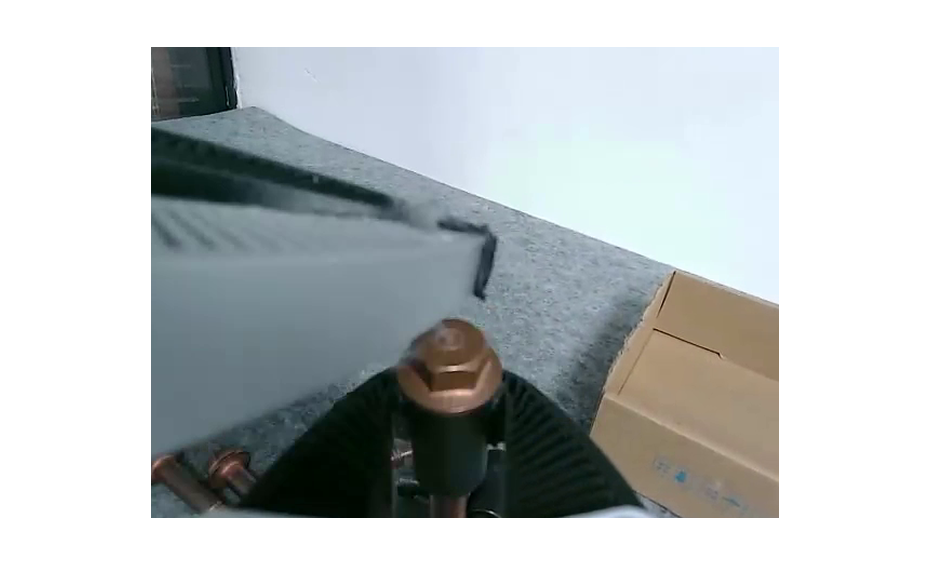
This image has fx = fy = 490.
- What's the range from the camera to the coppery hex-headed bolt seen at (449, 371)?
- about 0.100 m
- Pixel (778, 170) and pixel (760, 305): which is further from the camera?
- pixel (778, 170)
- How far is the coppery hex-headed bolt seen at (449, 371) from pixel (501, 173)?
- about 0.433 m
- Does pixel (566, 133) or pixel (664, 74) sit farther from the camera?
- pixel (566, 133)
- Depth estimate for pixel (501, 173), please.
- about 0.510 m
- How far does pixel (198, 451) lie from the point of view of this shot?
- about 0.236 m
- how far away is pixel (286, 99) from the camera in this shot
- about 0.646 m
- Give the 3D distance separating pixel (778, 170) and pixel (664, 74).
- about 0.117 m
